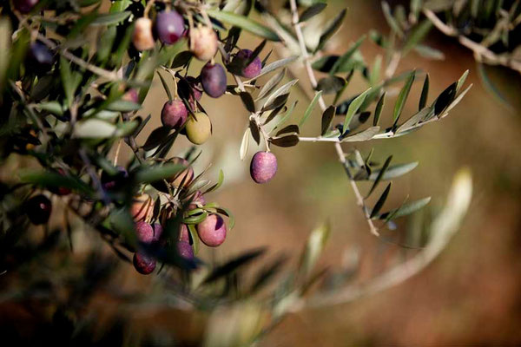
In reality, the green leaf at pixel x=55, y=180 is 0.9cm wide.
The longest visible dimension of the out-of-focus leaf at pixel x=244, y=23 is 4.8cm.
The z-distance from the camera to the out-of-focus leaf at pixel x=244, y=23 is 46.8cm.
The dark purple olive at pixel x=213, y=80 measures 1.5cm across.
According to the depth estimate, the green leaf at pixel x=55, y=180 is 43.7cm from the camera.
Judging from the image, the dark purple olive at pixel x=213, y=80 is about 2.1cm long.
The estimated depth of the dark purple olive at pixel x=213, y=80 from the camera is 46.1cm.
